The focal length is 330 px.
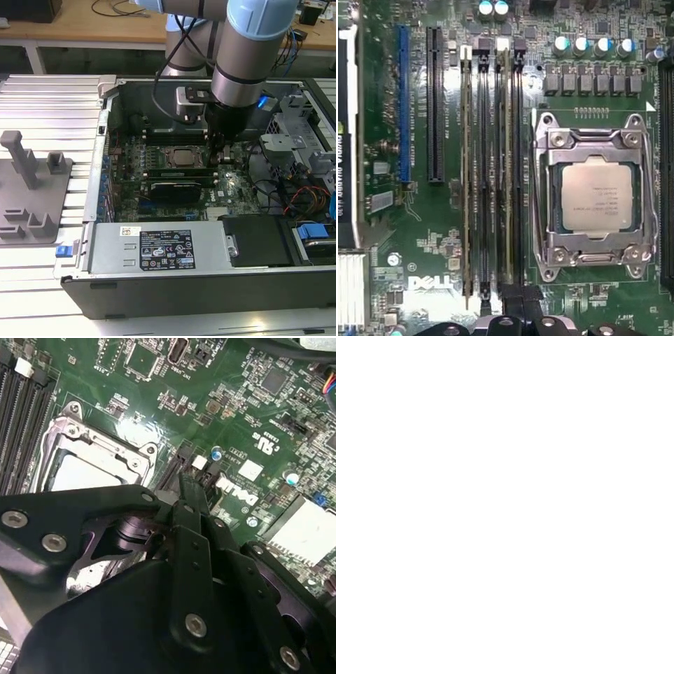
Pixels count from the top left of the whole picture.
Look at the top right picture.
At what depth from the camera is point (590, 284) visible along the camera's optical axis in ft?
0.676

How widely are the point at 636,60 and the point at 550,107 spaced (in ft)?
0.207

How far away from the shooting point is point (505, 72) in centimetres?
19.6

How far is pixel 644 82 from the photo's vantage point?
0.694 feet

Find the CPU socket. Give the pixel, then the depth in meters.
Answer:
(597, 197), 0.200 meters

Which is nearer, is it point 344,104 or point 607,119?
point 344,104

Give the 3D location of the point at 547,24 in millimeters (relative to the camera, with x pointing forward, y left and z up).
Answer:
(206, -25, 89)

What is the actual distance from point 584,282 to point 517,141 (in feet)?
0.316

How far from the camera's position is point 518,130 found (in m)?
0.202

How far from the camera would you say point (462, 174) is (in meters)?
0.197

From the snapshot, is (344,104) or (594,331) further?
(344,104)

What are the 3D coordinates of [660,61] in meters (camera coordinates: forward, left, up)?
(0.209, -0.097, 0.067)

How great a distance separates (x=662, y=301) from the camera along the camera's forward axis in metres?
0.210

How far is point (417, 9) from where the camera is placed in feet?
0.654

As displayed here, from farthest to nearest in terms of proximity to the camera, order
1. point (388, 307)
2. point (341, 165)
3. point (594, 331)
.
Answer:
point (388, 307)
point (341, 165)
point (594, 331)

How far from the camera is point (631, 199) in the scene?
0.202m

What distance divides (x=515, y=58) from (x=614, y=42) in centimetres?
6.7

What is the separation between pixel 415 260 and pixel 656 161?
0.161m
